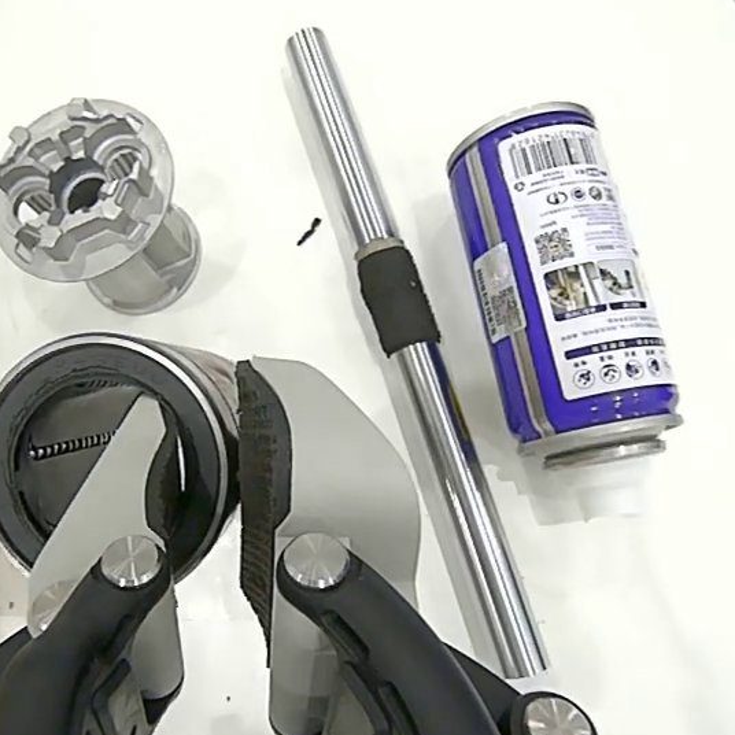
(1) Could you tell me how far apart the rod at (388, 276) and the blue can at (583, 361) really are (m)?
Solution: 0.067
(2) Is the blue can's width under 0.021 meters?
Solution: No
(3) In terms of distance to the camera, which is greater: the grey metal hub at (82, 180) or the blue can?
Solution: grey metal hub
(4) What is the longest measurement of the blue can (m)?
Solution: 0.096
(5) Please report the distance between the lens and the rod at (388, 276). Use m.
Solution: 0.205
